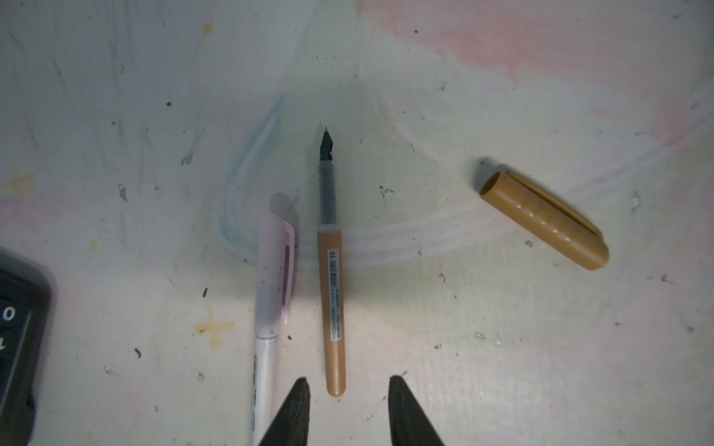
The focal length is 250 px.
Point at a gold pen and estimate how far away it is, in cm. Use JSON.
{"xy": [328, 226], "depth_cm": 12.7}
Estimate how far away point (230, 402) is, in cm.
14.5
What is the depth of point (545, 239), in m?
0.113
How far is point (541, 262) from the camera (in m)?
0.120
